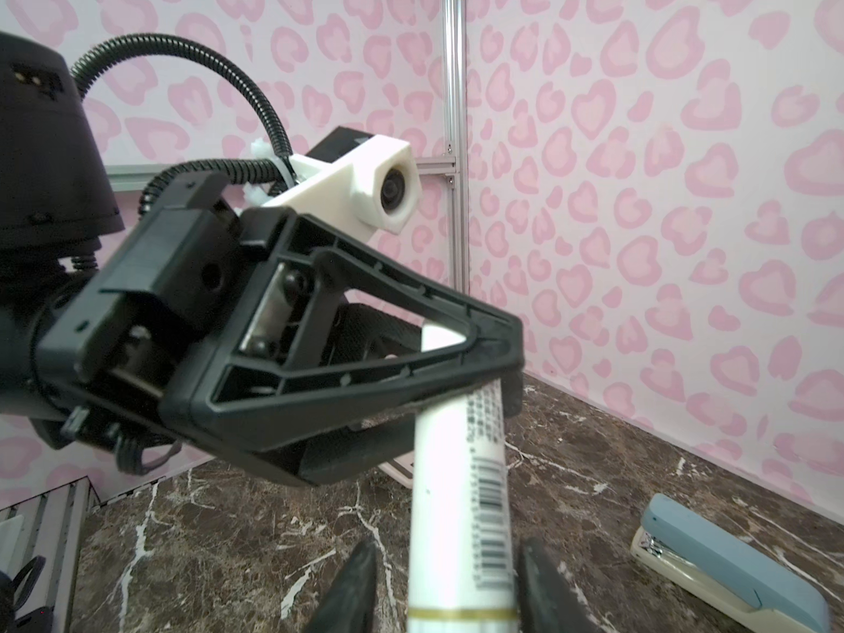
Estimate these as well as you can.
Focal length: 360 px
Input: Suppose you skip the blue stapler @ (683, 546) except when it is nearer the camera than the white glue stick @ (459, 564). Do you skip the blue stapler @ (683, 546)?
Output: yes
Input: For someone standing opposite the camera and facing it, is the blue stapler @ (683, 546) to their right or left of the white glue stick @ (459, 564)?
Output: left
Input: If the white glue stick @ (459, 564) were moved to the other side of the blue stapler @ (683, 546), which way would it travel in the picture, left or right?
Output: right
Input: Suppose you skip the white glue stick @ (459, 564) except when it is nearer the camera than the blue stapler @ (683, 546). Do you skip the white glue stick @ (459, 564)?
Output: no
